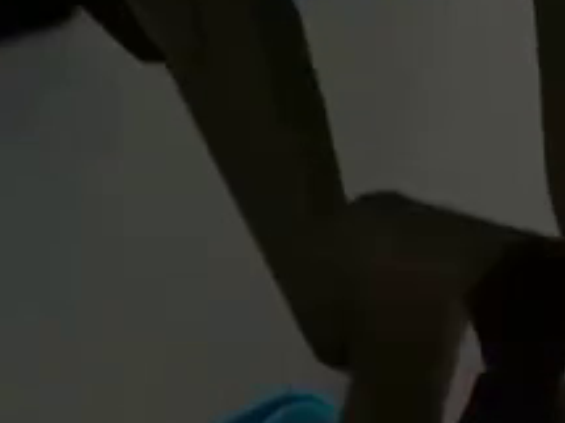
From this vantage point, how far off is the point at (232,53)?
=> About 11 centimetres
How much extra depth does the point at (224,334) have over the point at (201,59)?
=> About 15 centimetres
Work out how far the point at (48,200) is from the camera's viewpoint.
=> About 30 centimetres
